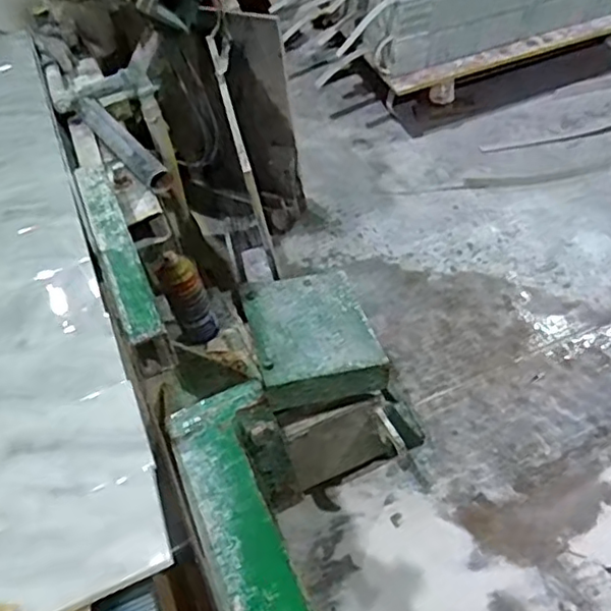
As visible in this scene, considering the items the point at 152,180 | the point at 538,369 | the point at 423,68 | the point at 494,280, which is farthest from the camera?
the point at 423,68

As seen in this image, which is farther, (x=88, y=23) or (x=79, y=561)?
(x=88, y=23)

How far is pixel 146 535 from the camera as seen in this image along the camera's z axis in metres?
0.49

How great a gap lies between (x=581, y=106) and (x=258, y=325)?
137.6 cm

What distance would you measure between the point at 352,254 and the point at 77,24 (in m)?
0.83

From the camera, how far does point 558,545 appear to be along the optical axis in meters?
1.13

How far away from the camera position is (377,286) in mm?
1542

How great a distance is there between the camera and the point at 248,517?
0.53m

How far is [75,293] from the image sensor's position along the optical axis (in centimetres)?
70.5

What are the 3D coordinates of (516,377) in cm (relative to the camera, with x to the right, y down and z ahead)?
(45.3, 15.4, 135.9)

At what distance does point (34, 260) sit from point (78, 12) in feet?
2.24

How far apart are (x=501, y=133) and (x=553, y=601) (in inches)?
52.64

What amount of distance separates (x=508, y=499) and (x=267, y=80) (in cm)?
109.8

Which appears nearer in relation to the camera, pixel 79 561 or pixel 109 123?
pixel 79 561

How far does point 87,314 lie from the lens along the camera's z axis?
0.68 meters

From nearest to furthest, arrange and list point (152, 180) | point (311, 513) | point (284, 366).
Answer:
point (152, 180) < point (284, 366) < point (311, 513)

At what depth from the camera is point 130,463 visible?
1.809ft

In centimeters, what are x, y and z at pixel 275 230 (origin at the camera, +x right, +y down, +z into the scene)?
(-8.3, -20.6, 174.3)

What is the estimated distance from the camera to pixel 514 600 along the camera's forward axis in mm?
1079

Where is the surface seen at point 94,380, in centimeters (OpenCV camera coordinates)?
(-20.5, 7.3, 61.6)

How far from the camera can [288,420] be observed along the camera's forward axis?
3.512 feet

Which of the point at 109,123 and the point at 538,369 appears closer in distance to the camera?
the point at 109,123

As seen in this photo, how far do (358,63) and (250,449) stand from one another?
5.968ft
